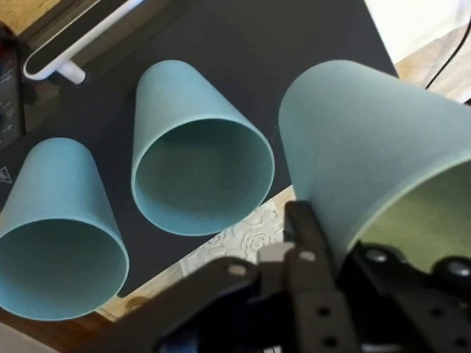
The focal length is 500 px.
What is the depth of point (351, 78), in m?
0.193
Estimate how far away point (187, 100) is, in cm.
30.7
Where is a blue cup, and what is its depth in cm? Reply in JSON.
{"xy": [55, 262], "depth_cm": 37.3}
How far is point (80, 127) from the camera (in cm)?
40.5
